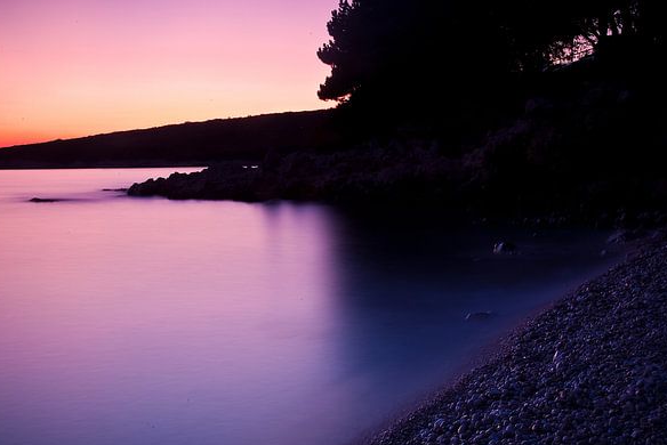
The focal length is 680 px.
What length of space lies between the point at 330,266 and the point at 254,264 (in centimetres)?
173

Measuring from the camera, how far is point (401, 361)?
629 cm

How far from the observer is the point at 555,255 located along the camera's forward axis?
1085cm

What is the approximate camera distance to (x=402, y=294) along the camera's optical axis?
369 inches

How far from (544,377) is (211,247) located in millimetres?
11915

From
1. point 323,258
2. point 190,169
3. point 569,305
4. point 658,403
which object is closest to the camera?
point 658,403

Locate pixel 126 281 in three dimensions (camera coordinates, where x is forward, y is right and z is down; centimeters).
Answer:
(1163, -358, 101)

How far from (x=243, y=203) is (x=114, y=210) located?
15.7 ft

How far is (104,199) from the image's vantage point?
102 feet

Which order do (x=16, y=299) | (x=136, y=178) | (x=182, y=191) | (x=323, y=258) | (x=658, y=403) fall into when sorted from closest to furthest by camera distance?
(x=658, y=403)
(x=16, y=299)
(x=323, y=258)
(x=182, y=191)
(x=136, y=178)

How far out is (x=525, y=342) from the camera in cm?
569

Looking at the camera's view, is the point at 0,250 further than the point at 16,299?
Yes

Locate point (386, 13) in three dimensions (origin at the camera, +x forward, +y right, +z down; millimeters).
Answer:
(26652, 2092, -8269)

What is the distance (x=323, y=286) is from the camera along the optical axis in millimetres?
10732

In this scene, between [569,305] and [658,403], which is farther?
[569,305]

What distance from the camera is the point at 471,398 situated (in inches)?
174

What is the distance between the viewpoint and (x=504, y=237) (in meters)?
13.4

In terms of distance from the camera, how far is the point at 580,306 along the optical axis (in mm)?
6387

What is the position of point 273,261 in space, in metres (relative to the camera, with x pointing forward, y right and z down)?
(13.58, -1.21, 0.79)

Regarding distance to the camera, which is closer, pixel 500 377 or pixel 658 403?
pixel 658 403

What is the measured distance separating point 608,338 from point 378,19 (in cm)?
2341

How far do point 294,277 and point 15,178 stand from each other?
186 ft

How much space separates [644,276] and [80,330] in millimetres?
6417
